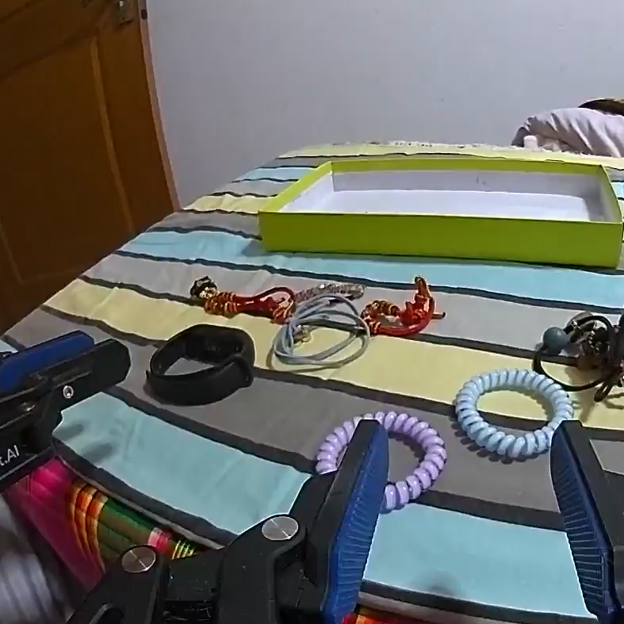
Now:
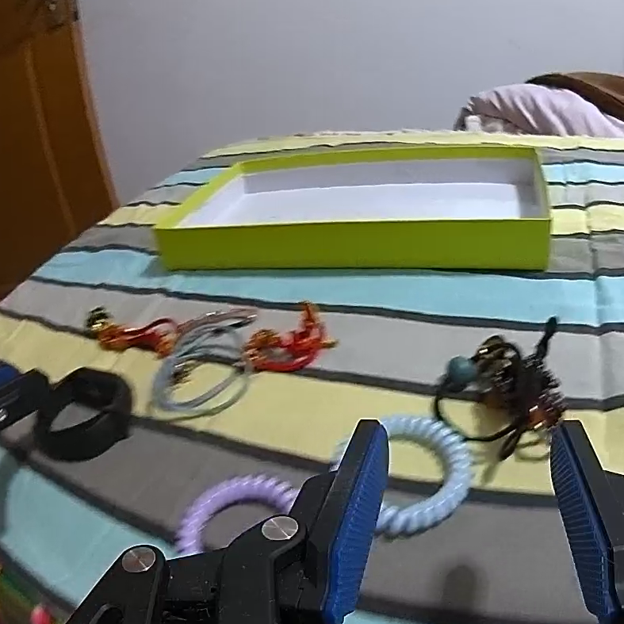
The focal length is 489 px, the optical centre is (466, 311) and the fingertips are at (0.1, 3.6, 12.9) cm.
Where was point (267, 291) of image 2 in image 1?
[370, 272]
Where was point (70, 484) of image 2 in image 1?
[190, 424]
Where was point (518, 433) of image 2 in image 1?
[608, 385]
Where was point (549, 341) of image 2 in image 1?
out of view
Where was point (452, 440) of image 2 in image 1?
[554, 388]
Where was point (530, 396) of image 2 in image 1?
[618, 355]
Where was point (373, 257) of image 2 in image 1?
[463, 248]
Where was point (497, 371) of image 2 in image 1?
[587, 338]
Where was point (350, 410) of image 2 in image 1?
[464, 367]
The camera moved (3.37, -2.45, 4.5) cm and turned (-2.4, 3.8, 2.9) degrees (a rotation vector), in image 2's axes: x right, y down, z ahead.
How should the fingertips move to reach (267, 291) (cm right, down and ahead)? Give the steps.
In image 1: (370, 272)
Lens distortion: too large to triangulate
Estimated depth ≈ 28.6 cm
Right of the camera ≈ -12.3 cm
Down from the camera ≈ -1.3 cm
From the fingertips = (right, down, depth) − fingertips = (-12.3, -1.3, 28.6) − (0.1, 3.6, 12.9) = (-12.4, -4.9, 15.7) cm
If I closed now, would that point be between the fingertips? no
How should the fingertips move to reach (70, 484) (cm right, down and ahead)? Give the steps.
In image 1: (190, 424)
Lens distortion: too large to triangulate
Estimated depth ≈ 15.8 cm
Right of the camera ≈ -18.1 cm
Down from the camera ≈ 7.9 cm
From the fingertips = (right, down, depth) − fingertips = (-18.1, 7.9, 15.8) − (0.1, 3.6, 12.9) = (-18.2, 4.3, 2.9) cm
If I closed now, would that point be between the fingertips? no
